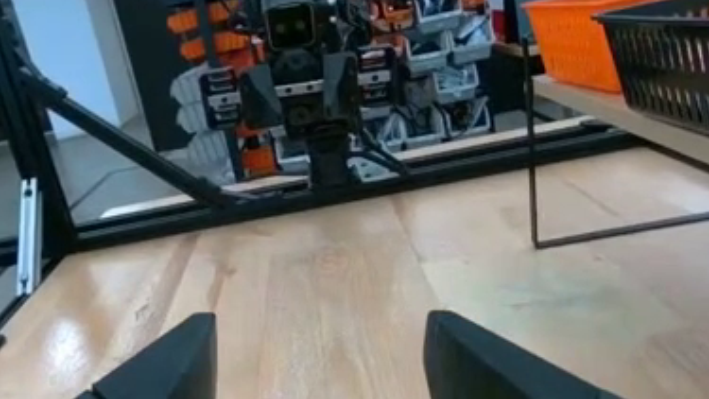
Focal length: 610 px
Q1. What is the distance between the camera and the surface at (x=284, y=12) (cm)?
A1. 56.1

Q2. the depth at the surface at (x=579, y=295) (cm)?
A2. 47.3

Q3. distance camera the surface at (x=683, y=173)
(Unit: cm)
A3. 67.6

